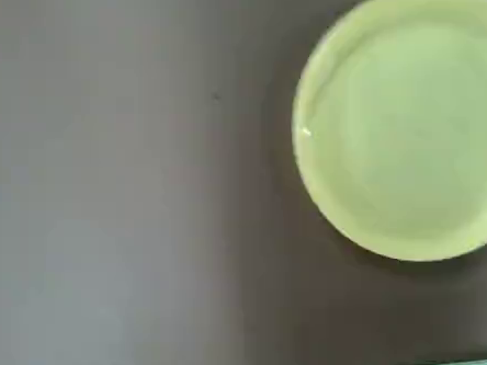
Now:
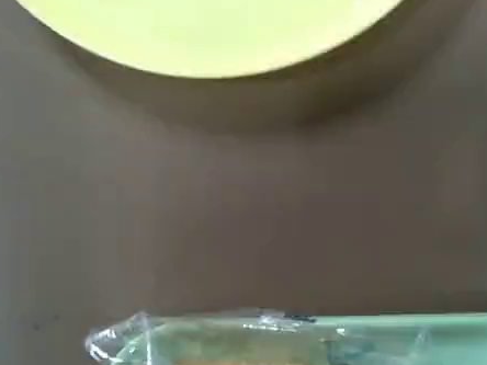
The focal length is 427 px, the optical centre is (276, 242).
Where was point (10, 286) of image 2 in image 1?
[302, 359]
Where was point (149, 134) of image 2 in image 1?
[377, 278]
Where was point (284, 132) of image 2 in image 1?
[444, 273]
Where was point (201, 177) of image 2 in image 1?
[403, 297]
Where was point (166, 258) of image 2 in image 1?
[385, 338]
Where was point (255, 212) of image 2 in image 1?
[429, 312]
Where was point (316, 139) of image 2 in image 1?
[459, 276]
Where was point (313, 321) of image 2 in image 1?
out of view
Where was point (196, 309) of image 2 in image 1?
[400, 363]
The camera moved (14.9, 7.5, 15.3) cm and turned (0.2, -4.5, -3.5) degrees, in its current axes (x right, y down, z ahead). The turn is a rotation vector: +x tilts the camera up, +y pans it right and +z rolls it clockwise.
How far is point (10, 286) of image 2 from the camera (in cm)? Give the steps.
In image 1: (302, 359)
Lens distortion: small
Without the rotation = (302, 359) rotated by (-0.2, 4.5, 3.5) degrees = (329, 364)
Shift in x = 329 - 10 = 319 px
Pixels from centre = 329 - 276 = 53 px
Depth = (focal length · move right - pixels from centre · move ahead) / shift = (427 · 14.9 - 53 · 15.3) / 319 = (6362.3 - 810.9) / 319 = 5551.4 / 319 = 17.4 cm
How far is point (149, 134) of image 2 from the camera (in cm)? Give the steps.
In image 1: (377, 278)
Lens distortion: small
Without the rotation = (377, 278) rotated by (-0.2, 4.5, 3.5) degrees = (411, 288)
Shift in x = 411 - 149 = 262 px
Pixels from centre = 411 - 276 = 135 px
Depth = (focal length · move right - pixels from centre · move ahead) / shift = (427 · 14.9 - 135 · 15.3) / 262 = (6362.3 - 2065.5) / 262 = 4296.8 / 262 = 16.4 cm
